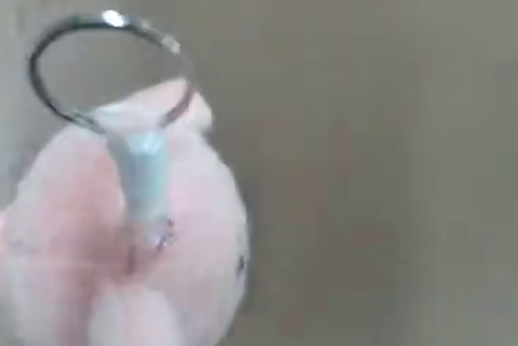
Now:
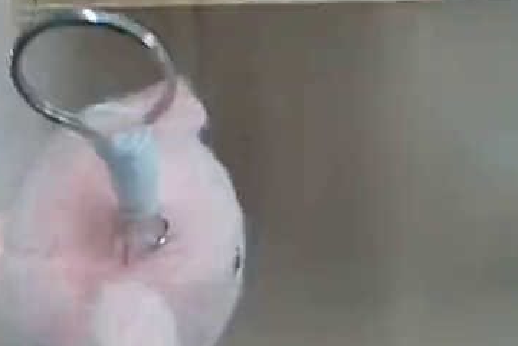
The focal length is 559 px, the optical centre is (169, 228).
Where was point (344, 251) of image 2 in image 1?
[490, 87]
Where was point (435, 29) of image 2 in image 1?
out of view
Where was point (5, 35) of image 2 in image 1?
out of view
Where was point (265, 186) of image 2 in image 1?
out of view
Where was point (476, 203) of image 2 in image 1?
out of view
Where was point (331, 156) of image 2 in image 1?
out of view
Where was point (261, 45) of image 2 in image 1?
out of view
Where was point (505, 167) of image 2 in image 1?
out of view
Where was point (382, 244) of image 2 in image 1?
out of view
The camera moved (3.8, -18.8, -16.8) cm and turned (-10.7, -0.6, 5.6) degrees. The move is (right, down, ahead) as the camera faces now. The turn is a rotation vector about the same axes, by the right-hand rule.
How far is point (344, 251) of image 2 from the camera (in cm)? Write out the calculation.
Match in image 1: (490, 87)
Lens distortion: small
With the camera's turn undone = (490, 87) rotated by (10.7, 0.6, -5.6) degrees = (500, -67)
Shift in y = -67 - 251 = -318 px
Pixels from centre = -67 - 228 = -295 px
Depth = (focal length · move down - pixels from centre · move ahead) / shift = (559 · (-18.8) - (-295) · (-16.8)) / (-318) = (-10509.2 - 4956) / (-318) = -15465.2 / (-318) = 48.6 cm
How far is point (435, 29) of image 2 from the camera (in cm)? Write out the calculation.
Match in image 1: out of view, so can't triangulate
Depth by eye ≈ 45.4 cm
